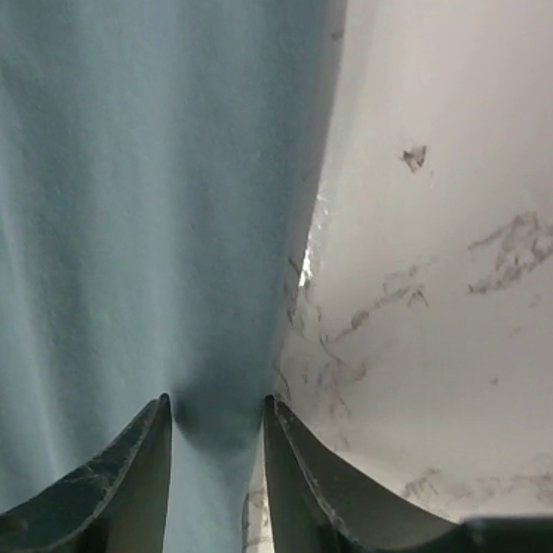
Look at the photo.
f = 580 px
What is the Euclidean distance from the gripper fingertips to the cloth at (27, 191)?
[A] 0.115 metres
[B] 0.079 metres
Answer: [B]
